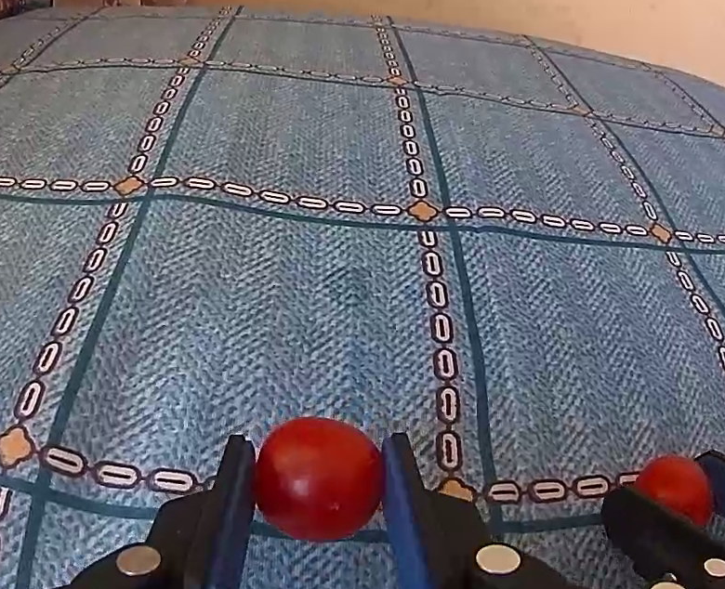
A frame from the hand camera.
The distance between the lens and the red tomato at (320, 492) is 4.3 inches.
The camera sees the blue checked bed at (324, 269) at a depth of 8.3 inches.
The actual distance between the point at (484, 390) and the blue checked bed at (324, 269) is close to 2.9 inches.
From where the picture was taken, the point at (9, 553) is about 4.6 inches away.
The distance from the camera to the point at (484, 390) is 7.2 inches.
